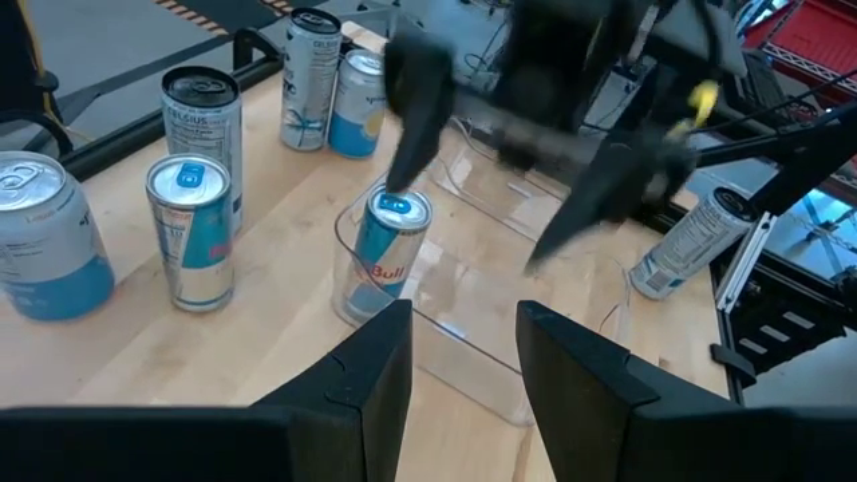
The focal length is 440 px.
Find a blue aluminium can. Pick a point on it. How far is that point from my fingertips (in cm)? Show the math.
Where the fingertips would meet: at (472, 320), depth ≈ 11.0 cm
Blue aluminium can: at (362, 98), depth ≈ 50.6 cm
Ahead = object depth - fingertip depth = 50.6 - 11.0 = 39.6 cm
Right of the fingertips ≈ -9.2 cm
Down from the fingertips ≈ -19.0 cm
Distance = √(ahead² + right² + down²) = √(39.6² + (-9.2)² + (-19.0)²) = 44.9 cm
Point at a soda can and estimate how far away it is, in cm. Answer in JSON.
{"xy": [58, 280], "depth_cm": 30.2}
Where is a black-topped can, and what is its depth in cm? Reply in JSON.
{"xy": [201, 98], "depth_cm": 32.5}
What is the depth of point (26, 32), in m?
1.257
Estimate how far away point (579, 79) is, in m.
0.232
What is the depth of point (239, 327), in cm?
38.0
